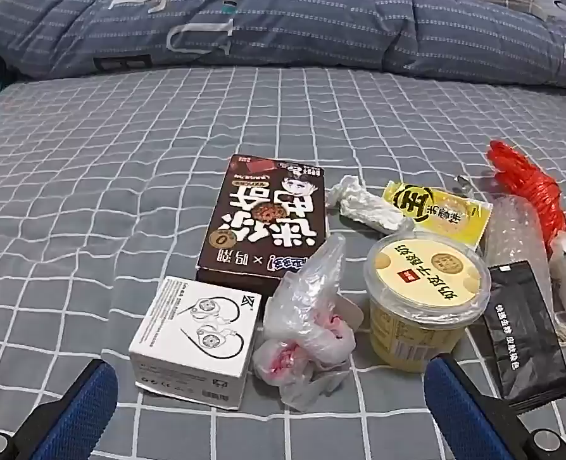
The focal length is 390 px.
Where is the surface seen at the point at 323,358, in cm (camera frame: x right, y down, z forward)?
(2.4, 7.6, 22.2)

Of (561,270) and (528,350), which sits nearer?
(528,350)

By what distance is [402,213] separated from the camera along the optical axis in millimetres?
349

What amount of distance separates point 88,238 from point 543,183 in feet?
1.57

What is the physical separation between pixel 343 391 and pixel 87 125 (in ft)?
1.96

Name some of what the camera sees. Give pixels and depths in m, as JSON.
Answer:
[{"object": "bed", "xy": [31, 198], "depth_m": 0.418}]

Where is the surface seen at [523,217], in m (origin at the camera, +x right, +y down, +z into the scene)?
(0.229, -0.016, 0.320)

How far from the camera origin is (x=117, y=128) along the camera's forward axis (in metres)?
0.58

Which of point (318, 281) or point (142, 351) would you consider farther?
point (318, 281)

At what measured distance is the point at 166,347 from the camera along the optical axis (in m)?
0.21

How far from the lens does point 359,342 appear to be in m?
0.27

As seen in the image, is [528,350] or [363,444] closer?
[363,444]

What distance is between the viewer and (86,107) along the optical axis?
0.68m

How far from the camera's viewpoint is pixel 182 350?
0.703ft

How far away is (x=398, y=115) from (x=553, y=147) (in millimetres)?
294

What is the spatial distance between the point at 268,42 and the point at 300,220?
0.60 m

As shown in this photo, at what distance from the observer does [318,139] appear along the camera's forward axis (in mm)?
531

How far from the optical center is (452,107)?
0.68 metres
